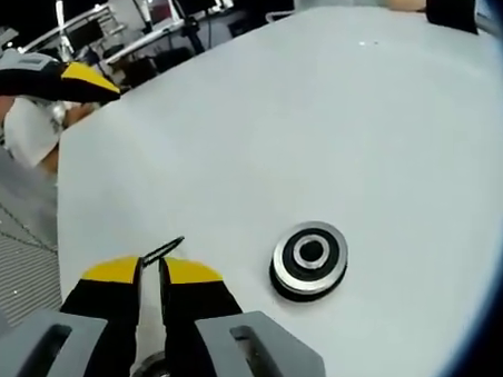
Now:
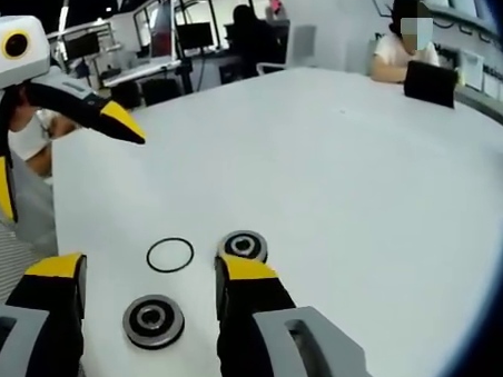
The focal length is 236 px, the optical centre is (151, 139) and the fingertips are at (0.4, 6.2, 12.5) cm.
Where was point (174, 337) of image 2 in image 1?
out of view
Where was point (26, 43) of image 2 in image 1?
out of view
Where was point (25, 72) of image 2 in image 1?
out of view
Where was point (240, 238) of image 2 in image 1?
[307, 238]
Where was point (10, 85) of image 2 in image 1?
out of view
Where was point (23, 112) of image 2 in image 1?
out of view
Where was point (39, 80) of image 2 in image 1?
out of view
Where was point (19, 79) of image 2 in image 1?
out of view
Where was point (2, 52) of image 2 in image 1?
out of view
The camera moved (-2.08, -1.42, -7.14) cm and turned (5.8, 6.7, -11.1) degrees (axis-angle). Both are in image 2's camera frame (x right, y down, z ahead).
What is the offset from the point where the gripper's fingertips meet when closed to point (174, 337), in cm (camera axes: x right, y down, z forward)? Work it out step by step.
Same point in image 1: out of view, so can't triangulate
Estimated depth: about 11.3 cm
Right of the camera: about 1.5 cm
Down from the camera: about 13.0 cm
From the fingertips = (right, down, depth) - fingertips = (1.5, 13.0, 11.3) - (0.4, 6.2, 12.5) = (1.1, 6.8, -1.2) cm
If I closed now, would that point be between the fingertips? no
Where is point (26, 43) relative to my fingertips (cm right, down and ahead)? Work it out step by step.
Same point in image 1: out of view, so can't triangulate
Estimated depth: about 18.1 cm
Right of the camera: about -11.5 cm
Down from the camera: about -8.7 cm
From the fingertips = (right, down, depth) - fingertips = (-11.5, -8.7, 18.1) - (0.4, 6.2, 12.5) = (-11.9, -14.9, 5.6) cm
If I closed now, would that point be between the fingertips? no
